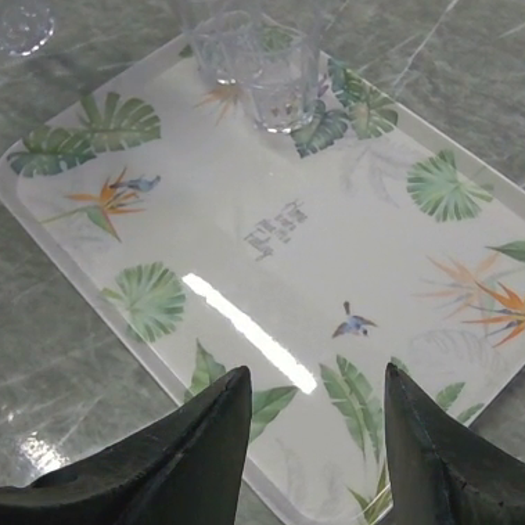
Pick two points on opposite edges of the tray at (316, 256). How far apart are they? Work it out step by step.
Actual size ≈ 30.9 cm
Edges: (154, 374), (413, 115)
Apparent size = √((413 − 154)² + (374 − 115)²) = 366 px
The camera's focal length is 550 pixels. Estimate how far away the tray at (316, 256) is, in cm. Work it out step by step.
Distance from the camera = focal length × actual size / apparent size = 550 × 30.9 / 366 = 46.4 cm
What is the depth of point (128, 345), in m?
0.40
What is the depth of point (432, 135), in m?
0.47
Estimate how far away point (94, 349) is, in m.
0.41
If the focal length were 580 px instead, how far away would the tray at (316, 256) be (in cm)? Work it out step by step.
Distance from the camera = focal length × actual size / apparent size = 580 × 30.9 / 366 = 49.0 cm
